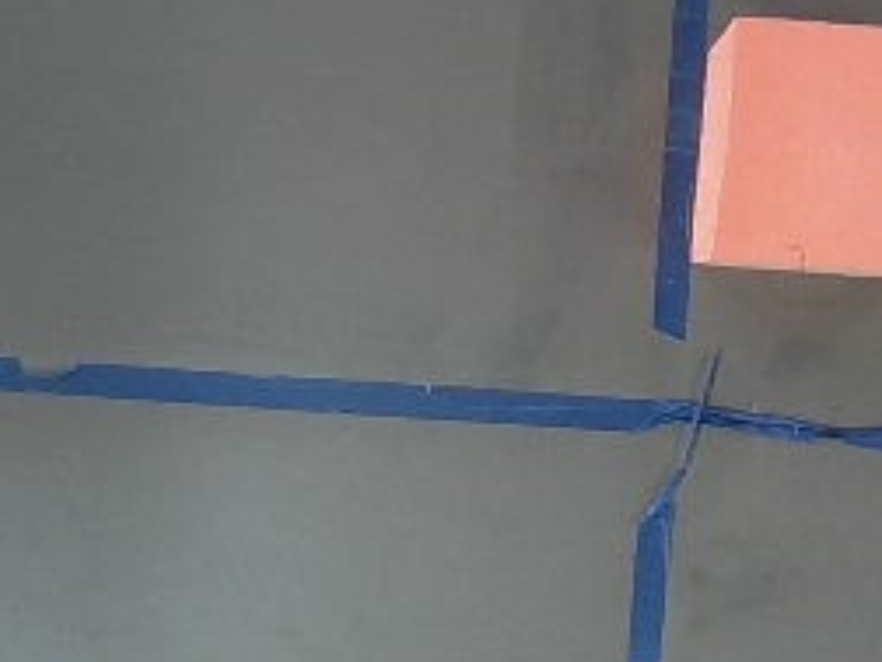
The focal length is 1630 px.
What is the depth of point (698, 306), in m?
0.47
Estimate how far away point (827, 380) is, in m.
0.48
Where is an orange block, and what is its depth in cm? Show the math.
Position in the image: (831, 120)
Edges: (821, 270), (841, 25)
Apparent size = sqrt((841 - 821)**2 + (270 - 25)**2) = 246 px
Real size ~ 6.0 cm
Depth = focal length * real size / apparent size = 1630 * 6.0 / 246 = 39.8 cm
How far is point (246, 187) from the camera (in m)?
0.47
